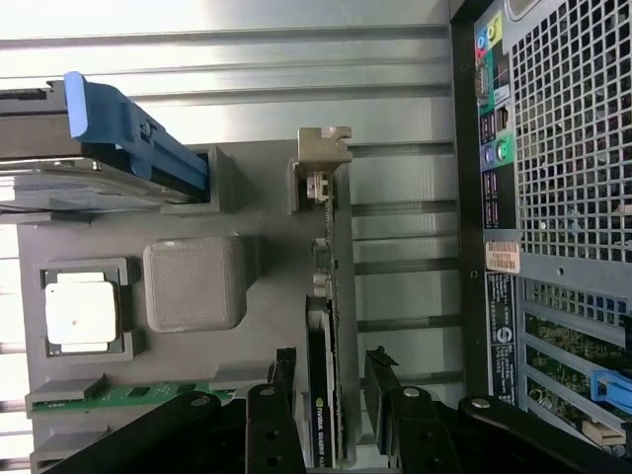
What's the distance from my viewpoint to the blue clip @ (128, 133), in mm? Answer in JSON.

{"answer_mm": 112}

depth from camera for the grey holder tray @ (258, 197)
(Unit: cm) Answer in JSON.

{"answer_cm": 25.7}

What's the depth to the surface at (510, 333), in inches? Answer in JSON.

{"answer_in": 10.0}

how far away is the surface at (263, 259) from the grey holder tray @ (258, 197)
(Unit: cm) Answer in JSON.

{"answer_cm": 4.1}

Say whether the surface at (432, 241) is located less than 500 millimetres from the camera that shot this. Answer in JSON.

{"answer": true}

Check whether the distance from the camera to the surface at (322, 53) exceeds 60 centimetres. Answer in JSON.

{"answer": false}

